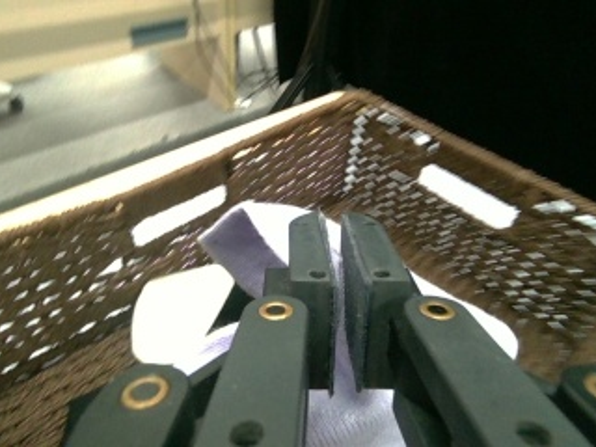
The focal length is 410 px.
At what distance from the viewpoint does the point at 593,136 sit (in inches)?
42.32

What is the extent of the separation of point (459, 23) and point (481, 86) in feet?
0.67

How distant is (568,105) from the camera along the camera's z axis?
108.9 centimetres

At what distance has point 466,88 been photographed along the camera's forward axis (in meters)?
1.29

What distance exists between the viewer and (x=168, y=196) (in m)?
0.28

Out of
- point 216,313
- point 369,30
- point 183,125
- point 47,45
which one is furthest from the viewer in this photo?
point 183,125

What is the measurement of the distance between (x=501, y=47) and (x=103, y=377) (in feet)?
4.25

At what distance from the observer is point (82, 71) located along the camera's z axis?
196.4cm

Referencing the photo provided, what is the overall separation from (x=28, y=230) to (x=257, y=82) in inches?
69.55

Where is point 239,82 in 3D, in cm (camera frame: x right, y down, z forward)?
(-26.2, -62.6, 179.3)

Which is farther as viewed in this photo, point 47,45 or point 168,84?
point 168,84

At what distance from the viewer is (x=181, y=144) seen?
5.245 feet

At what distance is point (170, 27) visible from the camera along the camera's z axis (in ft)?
4.64

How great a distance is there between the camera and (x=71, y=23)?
3.987 ft

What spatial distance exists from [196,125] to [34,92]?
786 millimetres

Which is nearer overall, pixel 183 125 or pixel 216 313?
pixel 216 313

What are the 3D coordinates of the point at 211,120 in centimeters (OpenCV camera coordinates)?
(-37.5, -44.6, 173.8)

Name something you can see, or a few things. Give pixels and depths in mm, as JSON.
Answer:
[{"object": "basket wall", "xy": [34, 280], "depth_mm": 240}, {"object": "lavender cloth", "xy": [174, 317], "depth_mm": 294}]
